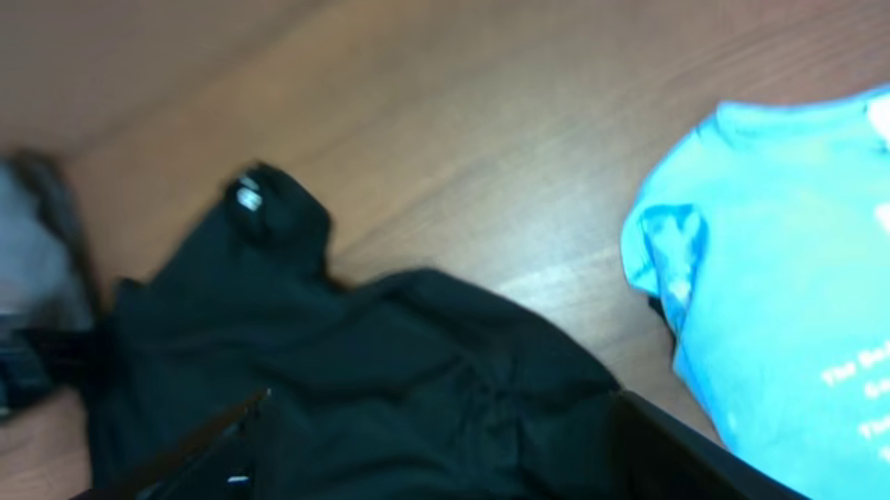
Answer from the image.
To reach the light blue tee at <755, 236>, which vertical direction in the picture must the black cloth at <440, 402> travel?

up

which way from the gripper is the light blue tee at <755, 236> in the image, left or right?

right

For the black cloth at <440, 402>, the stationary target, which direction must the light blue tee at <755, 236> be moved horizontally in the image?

left

